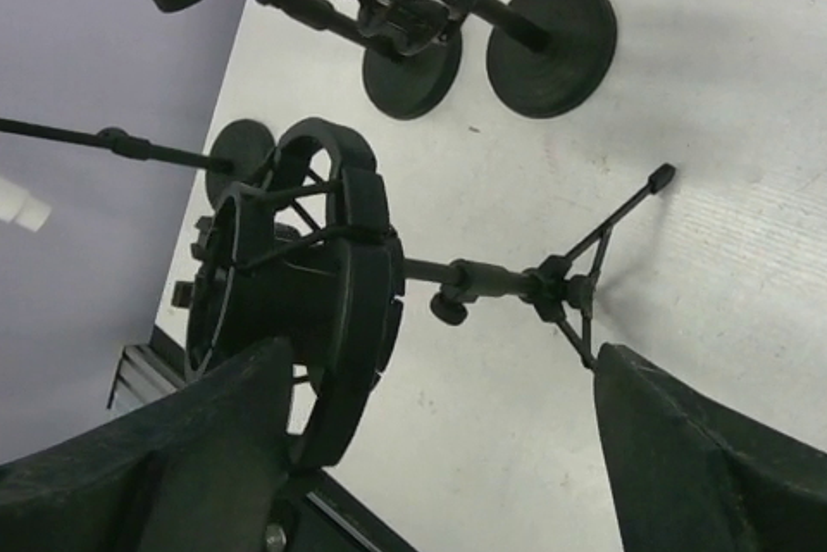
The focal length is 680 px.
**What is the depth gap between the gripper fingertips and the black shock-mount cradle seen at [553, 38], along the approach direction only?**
15.1 inches

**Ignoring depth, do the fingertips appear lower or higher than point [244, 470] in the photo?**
higher

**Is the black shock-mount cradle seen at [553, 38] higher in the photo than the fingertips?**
yes

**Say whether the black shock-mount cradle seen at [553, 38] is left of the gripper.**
no

